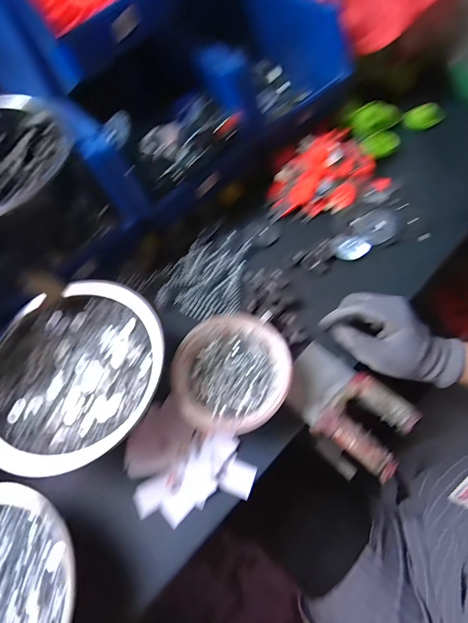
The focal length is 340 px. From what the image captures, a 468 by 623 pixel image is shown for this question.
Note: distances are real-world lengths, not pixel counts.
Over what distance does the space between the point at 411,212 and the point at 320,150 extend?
0.533ft

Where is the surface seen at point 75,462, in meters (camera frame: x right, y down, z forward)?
(-0.138, 0.131, 0.295)

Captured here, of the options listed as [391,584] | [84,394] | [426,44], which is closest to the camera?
[84,394]

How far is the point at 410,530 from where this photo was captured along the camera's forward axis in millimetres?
431

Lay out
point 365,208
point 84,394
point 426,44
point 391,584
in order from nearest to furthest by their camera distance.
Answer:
point 84,394, point 391,584, point 365,208, point 426,44

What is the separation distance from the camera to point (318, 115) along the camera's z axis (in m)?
0.529

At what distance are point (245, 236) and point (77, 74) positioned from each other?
27.1cm

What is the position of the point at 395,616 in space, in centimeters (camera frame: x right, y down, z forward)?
(17.7, 33.3, 37.1)

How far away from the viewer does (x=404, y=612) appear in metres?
0.379

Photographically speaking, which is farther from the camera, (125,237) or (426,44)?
(426,44)

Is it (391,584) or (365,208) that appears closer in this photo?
(391,584)

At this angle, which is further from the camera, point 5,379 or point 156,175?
point 156,175

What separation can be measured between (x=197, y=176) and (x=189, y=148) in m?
0.037

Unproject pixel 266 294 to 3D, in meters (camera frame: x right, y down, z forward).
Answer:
(0.042, -0.022, 0.436)

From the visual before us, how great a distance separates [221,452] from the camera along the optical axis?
353 millimetres

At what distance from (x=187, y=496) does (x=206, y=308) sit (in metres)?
0.211

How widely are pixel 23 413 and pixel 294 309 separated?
31.3 centimetres

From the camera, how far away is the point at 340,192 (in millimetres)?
491

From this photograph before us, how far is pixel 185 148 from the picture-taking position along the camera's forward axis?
0.431 metres

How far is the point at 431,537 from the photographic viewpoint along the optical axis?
15.83 inches

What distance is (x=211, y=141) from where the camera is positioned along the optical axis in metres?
0.447

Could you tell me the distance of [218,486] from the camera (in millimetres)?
341

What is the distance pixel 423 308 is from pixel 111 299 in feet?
2.291
